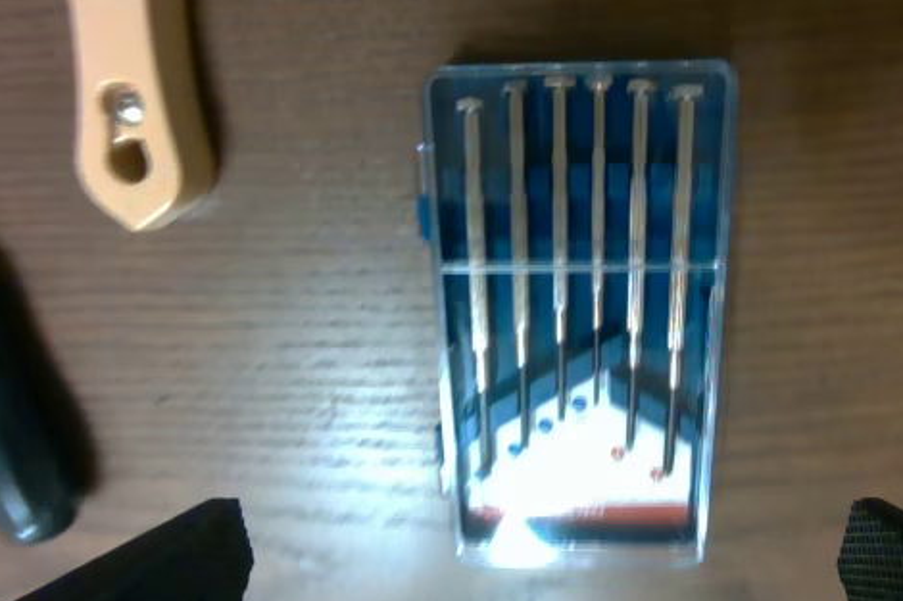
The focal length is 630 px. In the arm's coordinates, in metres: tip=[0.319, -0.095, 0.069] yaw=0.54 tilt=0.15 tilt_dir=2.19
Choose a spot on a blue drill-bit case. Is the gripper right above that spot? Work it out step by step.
Blue drill-bit case: pixel (573, 504)
Where the gripper would land: (544, 374)
Error right in the picture ≈ 0.009 m
Error up in the picture ≈ -0.041 m
Picture right, in the arm's axes = (cos(yaw), sin(yaw)) = (cos(0.54), sin(0.54)) = (0.858, 0.514)
Picture up, in the arm's axes = (-sin(yaw), cos(yaw)) = (-0.514, 0.858)
Move = error right × picture right + error up × picture up = 0.009 × (0.858, 0.514) + (-0.041) × (-0.514, 0.858) = (0.029, -0.031) m
Goal = tip + move = (0.319, -0.095) + (0.029, -0.031) = (0.348, -0.126) m
Distance to move = √(0.029² + (-0.031)²) = 0.042 m
Lined up (within 0.02 m)? 0.042 ≥ 0.02, so no
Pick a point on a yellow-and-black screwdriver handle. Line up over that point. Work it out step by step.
Yellow-and-black screwdriver handle: pixel (14, 461)
Where the gripper would land: (544, 374)
Error right in the picture ≈ -0.144 m
Error up in the picture ≈ -0.024 m
Picture right, in the arm's axes = (cos(yaw), sin(yaw)) = (cos(0.54), sin(0.54)) = (0.858, 0.514)
Picture up, in the arm's axes = (-sin(yaw), cos(yaw)) = (-0.514, 0.858)
Move = error right × picture right + error up × picture up = -0.144 × (0.858, 0.514) + (-0.024) × (-0.514, 0.858) = (-0.111, -0.095) m
Goal = tip + move = (0.319, -0.095) + (-0.111, -0.095) = (0.208, -0.190) m
Distance to move = √((-0.111)² + (-0.095)²) = 0.146 m
Already lined up (within 0.02 m)? 0.146 ≥ 0.02, so no
